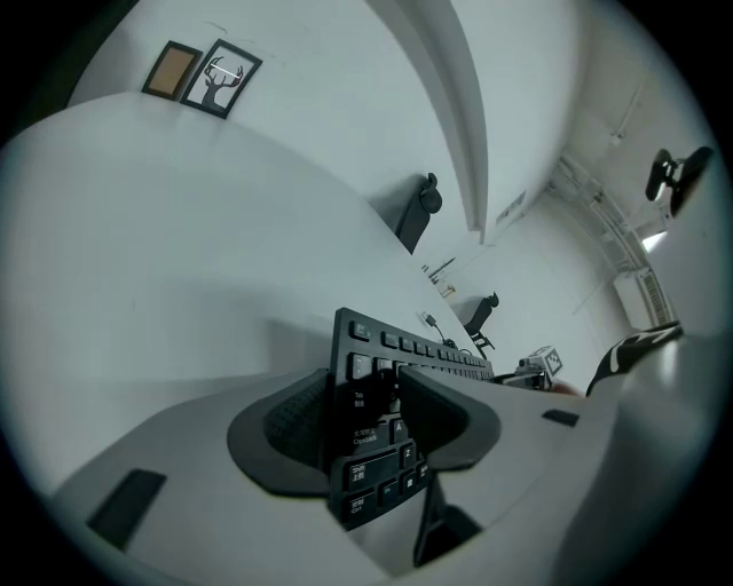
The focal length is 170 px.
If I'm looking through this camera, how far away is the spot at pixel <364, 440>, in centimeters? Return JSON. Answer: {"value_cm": 7.7}
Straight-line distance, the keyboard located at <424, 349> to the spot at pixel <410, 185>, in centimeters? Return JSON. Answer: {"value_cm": 104.8}
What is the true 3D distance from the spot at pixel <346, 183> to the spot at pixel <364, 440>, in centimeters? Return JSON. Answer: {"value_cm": 87.2}
